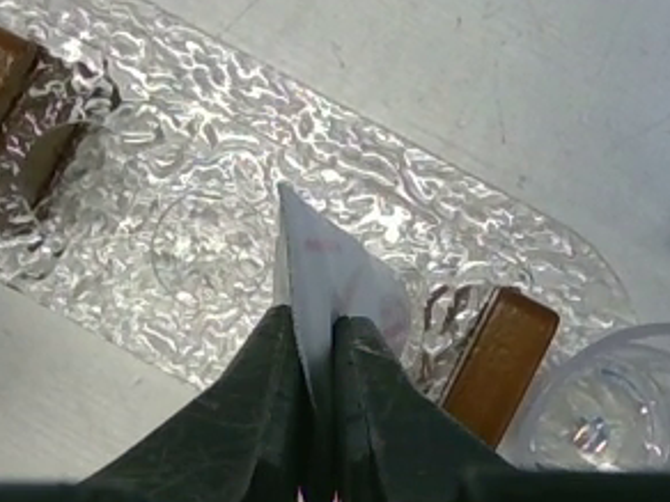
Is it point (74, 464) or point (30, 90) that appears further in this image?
point (74, 464)

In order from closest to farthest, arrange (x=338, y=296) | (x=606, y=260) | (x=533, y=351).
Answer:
(x=338, y=296)
(x=533, y=351)
(x=606, y=260)

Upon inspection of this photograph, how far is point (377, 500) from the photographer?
7.4 cm

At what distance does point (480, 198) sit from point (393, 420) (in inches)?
9.56

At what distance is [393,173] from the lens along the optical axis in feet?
1.093

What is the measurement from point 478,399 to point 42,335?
17.3 cm

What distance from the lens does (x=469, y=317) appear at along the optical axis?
26.5 centimetres

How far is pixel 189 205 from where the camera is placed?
1.097ft

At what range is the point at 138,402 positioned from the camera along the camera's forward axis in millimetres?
335

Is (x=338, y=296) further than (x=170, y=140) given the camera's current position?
No

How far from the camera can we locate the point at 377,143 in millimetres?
334

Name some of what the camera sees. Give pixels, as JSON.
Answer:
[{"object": "silvery-white toothpaste tube", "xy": [340, 276]}]

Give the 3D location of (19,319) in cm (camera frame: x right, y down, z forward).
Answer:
(-11.8, 2.6, 33.8)

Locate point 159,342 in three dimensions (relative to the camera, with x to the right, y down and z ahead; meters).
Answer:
(-0.065, 0.034, 0.334)

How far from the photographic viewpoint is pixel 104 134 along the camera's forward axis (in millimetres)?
337

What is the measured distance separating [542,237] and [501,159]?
3.2 centimetres

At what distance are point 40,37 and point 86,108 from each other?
79mm

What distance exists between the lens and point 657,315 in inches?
12.92
